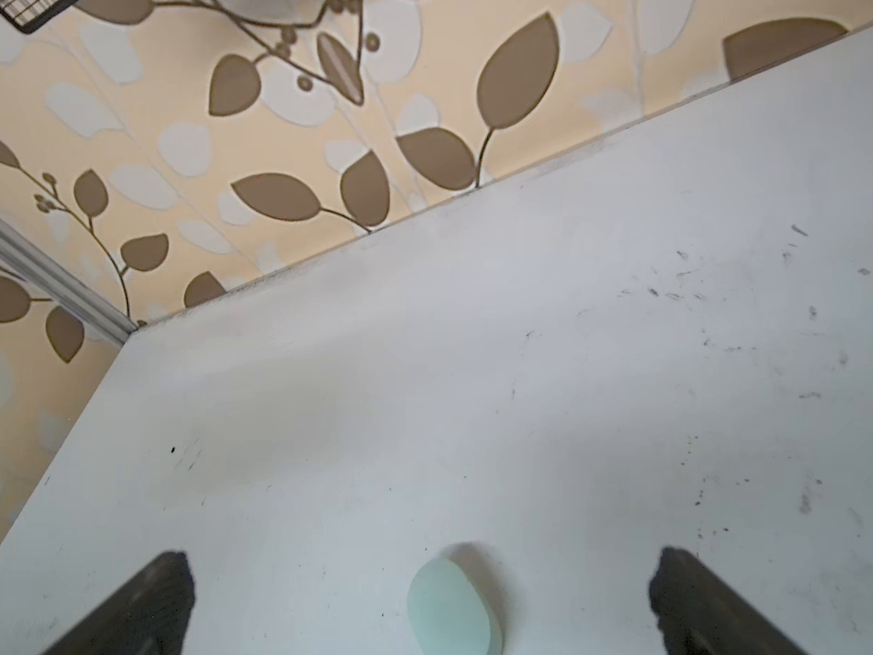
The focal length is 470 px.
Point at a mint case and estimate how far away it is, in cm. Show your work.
Position in the image: (453, 621)
Endpoints: (417, 641), (489, 602)
Apparent span = √((489 - 417)² + (641 - 602)²) = 82 px
Real span ≈ 4.5 cm
Depth = focal length × real span / apparent span = 470 × 4.5 / 82 = 25.8 cm
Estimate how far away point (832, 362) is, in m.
0.263
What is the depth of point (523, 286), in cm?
41.9
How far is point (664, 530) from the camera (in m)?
0.253
